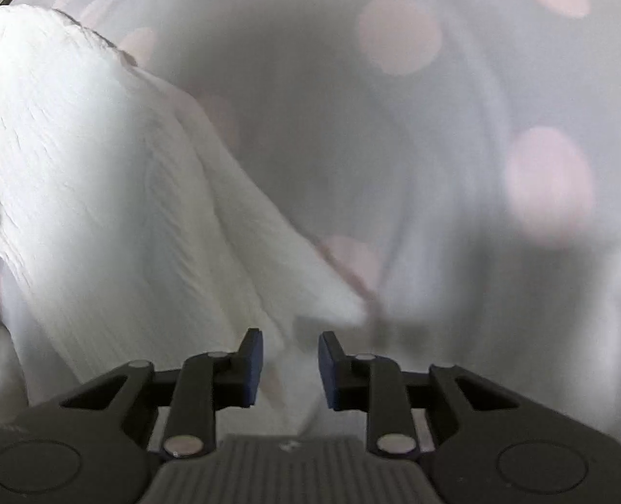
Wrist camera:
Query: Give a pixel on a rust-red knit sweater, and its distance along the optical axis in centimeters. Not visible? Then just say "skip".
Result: skip
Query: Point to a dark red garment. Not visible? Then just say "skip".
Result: skip
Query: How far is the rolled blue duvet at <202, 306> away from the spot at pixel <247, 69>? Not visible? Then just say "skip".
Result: skip
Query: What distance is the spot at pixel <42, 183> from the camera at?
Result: 26.4 centimetres
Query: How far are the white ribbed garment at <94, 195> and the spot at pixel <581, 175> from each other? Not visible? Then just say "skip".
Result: 34.9 centimetres
